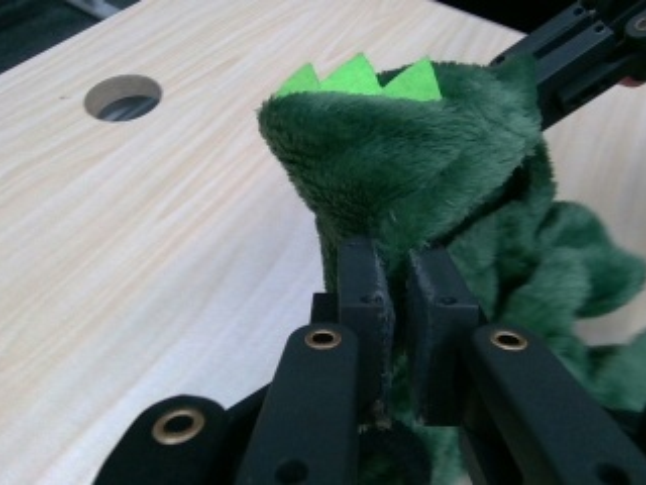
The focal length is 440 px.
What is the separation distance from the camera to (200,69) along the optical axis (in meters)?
0.33

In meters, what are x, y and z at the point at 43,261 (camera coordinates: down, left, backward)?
(0.010, 0.142, -0.232)

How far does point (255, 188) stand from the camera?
10.30 inches

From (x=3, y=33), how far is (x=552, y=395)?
1.94 m

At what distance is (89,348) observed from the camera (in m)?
0.21

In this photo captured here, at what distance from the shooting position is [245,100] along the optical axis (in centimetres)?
30.7

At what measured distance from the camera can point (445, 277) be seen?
0.08 metres

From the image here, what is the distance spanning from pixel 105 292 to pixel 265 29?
24.5 cm

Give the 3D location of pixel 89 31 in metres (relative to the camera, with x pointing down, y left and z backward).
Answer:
(-0.164, 0.181, -0.350)

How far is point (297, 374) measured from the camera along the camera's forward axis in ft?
0.20

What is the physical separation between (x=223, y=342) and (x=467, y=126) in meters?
0.16

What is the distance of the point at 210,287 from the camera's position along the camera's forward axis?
224mm

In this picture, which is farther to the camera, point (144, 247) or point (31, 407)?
point (144, 247)

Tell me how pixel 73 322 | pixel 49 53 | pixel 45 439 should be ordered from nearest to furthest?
pixel 45 439
pixel 73 322
pixel 49 53

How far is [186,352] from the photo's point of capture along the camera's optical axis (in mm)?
205

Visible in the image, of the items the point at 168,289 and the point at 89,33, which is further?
the point at 89,33

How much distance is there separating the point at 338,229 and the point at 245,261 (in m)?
0.14
